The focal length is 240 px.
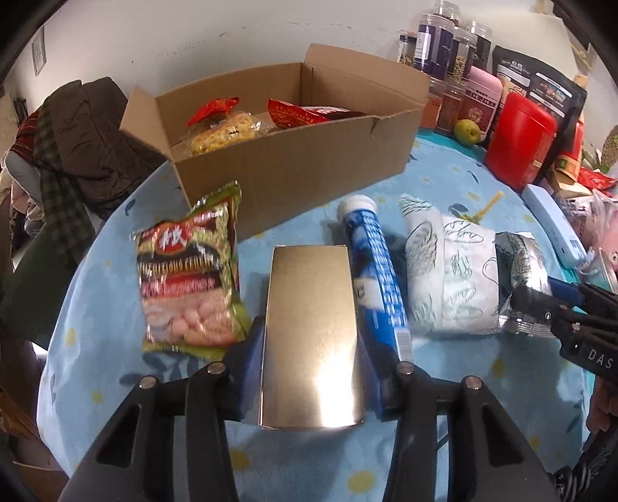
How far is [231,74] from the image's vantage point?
0.243 metres

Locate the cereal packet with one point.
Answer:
(187, 278)

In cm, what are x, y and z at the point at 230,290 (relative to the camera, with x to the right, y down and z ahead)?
(-4.3, 1.6, 12.6)

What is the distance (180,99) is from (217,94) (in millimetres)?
54

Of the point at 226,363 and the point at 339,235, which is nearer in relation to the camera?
the point at 226,363

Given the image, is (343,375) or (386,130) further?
(386,130)

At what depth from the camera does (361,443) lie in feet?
0.334

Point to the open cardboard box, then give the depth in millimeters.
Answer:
(294, 170), 153 millimeters

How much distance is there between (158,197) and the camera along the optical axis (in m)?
0.204

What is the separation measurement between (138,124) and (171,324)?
0.121m

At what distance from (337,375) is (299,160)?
0.422ft

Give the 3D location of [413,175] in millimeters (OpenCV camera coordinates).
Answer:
(123, -100, 245)

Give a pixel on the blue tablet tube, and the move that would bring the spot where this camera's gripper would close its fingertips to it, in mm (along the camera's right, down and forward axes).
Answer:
(377, 278), offset (39, -25, -1)

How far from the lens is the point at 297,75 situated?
0.294m

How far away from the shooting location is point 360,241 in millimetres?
148

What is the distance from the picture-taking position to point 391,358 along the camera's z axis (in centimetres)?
8.2

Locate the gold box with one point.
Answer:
(313,336)

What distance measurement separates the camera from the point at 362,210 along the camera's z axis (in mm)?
163

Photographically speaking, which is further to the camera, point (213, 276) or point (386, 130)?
point (386, 130)

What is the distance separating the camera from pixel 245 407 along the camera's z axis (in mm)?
66

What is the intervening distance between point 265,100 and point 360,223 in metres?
0.291
